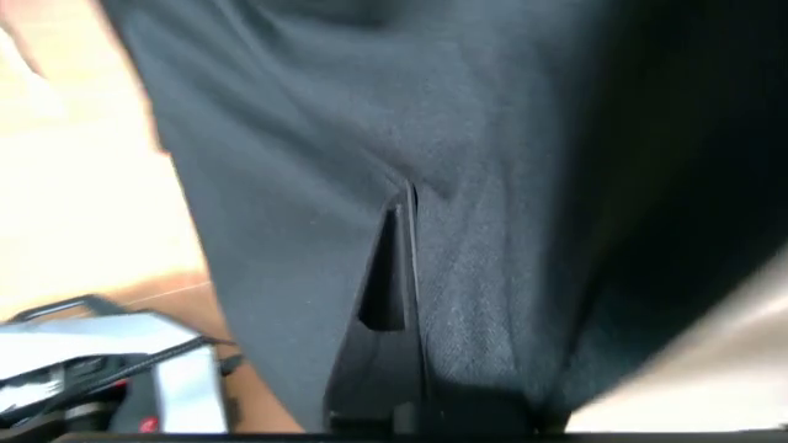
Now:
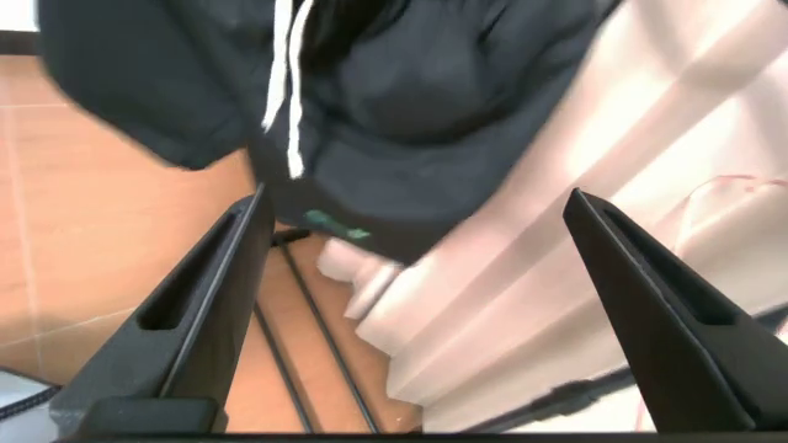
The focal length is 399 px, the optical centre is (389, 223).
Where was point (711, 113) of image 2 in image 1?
out of view
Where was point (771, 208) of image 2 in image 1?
out of view
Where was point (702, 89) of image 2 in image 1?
out of view
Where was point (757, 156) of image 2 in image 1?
out of view
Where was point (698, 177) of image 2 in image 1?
out of view
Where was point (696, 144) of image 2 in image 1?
out of view
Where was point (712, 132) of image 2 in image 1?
out of view
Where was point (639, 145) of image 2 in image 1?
out of view
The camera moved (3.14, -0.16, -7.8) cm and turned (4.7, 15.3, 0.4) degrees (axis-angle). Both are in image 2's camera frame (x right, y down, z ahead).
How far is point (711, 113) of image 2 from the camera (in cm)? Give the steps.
In image 1: out of view, so can't triangulate
Estimated depth ≈ 41.9 cm
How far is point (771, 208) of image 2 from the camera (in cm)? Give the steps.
In image 1: out of view, so can't triangulate
Estimated depth ≈ 41.4 cm
